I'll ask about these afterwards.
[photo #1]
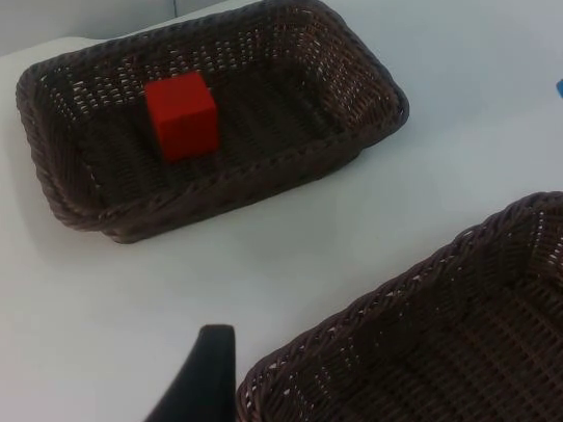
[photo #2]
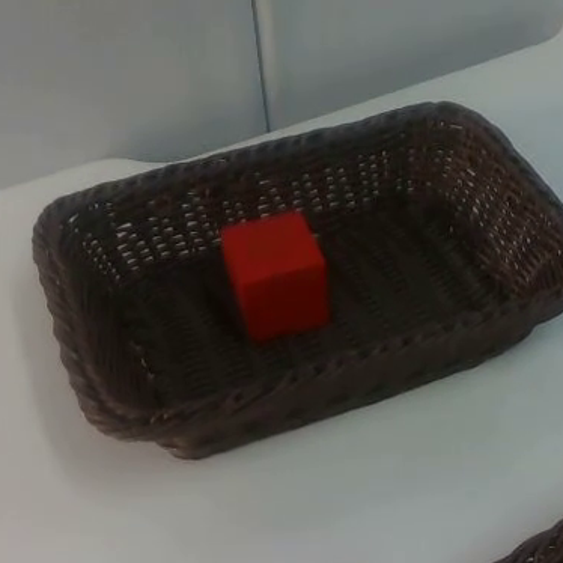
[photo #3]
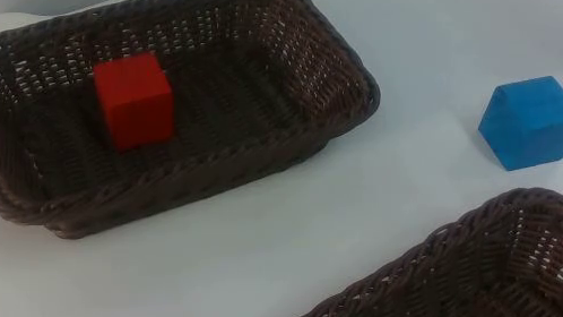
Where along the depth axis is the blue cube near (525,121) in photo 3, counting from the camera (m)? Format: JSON {"result_m": 0.524}
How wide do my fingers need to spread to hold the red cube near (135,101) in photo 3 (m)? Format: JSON {"result_m": 0.052}
